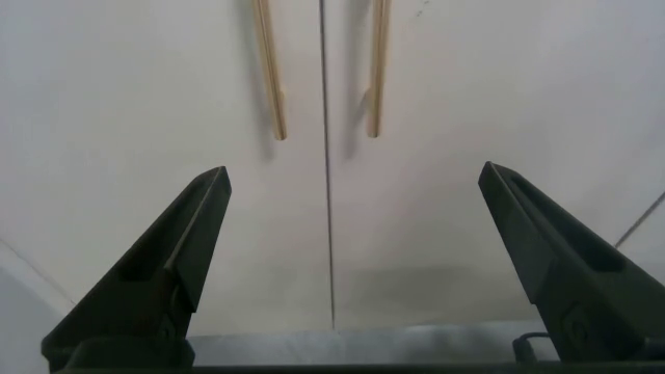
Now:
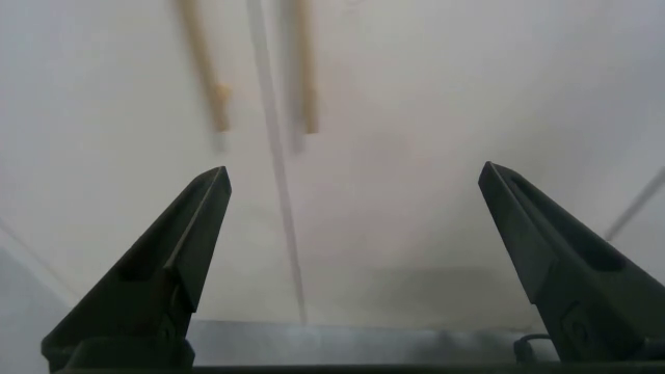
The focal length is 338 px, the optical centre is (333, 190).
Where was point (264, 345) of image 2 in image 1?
[287, 353]
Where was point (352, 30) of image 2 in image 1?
[425, 29]
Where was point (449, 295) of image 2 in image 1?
[478, 285]
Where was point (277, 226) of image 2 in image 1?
[319, 233]
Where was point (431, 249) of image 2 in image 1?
[469, 243]
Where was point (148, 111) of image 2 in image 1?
[196, 123]
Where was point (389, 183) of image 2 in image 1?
[437, 181]
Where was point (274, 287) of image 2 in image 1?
[306, 294]
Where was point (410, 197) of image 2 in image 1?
[457, 193]
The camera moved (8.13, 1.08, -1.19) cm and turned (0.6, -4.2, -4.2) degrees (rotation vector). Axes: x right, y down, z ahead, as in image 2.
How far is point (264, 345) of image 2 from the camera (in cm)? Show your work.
In image 1: (287, 353)
Lens distortion: small
Without the rotation = (287, 353) rotated by (-0.6, 4.2, 4.2) degrees = (300, 353)
Parallax in x = 300 − 264 = 36 px
Pixels from centre = 300 − 333 = -33 px
Depth = (focal length × move right − pixels from centre × move ahead) ÷ parallax = (338 × 8.13 − (-33) × (-1.19)) ÷ 36 = (2747.94 − 39.27) ÷ 36 = 2708.67 ÷ 36 = 75.2 cm
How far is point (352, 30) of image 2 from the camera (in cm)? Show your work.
In image 1: (425, 29)
Lens distortion: small
Without the rotation = (425, 29) rotated by (-0.6, 4.2, 4.2) degrees = (463, 38)
Parallax in x = 463 − 352 = 111 px
Pixels from centre = 463 − 333 = 130 px
Depth = (focal length × move right − pixels from centre × move ahead) ÷ parallax = (338 × 8.13 − 130 × (-1.19)) ÷ 111 = (2747.94 − (-154.7)) ÷ 111 = 2902.64 ÷ 111 = 26.1 cm
